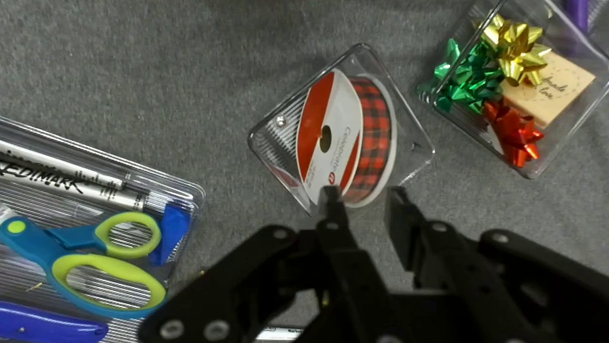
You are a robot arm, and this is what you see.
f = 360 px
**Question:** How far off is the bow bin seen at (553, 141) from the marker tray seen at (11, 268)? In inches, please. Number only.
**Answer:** 16.9

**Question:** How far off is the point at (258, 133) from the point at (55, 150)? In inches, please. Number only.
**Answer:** 6.1

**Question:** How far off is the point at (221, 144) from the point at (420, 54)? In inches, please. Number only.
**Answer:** 7.4

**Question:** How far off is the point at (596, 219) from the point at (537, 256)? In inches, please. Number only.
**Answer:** 15.6

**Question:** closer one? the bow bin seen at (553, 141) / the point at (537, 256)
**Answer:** point at (537, 256)

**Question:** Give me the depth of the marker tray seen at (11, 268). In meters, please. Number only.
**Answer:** 0.266

